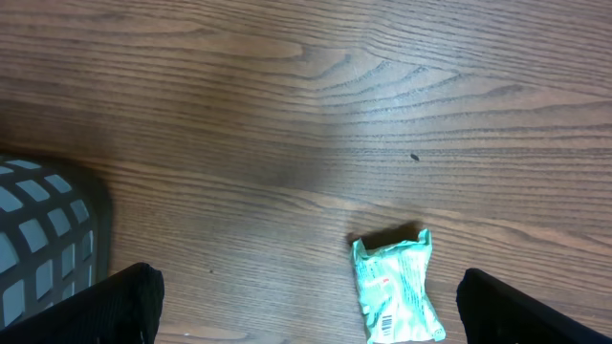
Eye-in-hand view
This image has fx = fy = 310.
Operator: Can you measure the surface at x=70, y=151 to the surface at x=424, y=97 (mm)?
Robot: About 314 millimeters.
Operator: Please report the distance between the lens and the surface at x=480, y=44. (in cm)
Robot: About 25.0 centimeters.
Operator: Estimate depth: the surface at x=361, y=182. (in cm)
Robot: About 27.9 centimeters.
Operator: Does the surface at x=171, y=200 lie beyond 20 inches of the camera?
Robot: No.
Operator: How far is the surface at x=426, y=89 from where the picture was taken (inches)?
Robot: About 10.2 inches.
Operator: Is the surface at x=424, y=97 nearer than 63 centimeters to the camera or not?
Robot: Yes.
